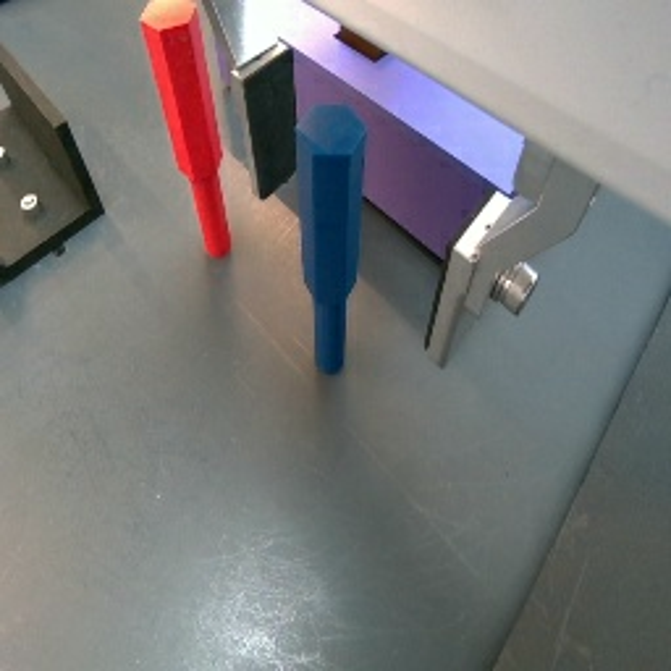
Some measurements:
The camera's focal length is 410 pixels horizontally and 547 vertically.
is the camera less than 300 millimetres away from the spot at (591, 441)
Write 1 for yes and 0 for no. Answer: 1
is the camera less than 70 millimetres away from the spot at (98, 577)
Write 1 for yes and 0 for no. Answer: 0
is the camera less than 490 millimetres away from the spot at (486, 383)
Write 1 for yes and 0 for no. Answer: 1
